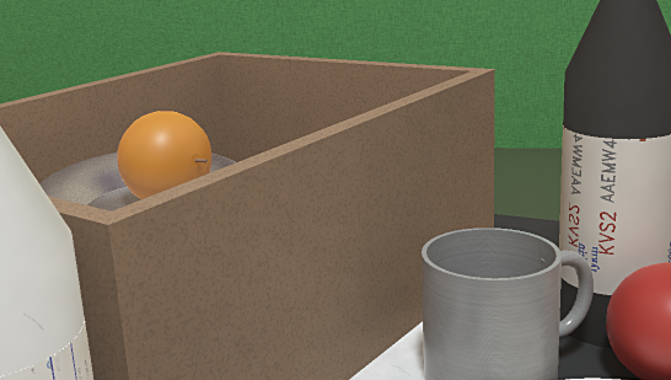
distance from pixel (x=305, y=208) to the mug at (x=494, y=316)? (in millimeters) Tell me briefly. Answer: That's roughly 128 millimeters.
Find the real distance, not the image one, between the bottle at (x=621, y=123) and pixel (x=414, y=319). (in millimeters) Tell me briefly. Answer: The distance is about 203 millimeters.
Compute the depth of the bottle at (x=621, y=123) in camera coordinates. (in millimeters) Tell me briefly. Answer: I'd say 555 millimeters.
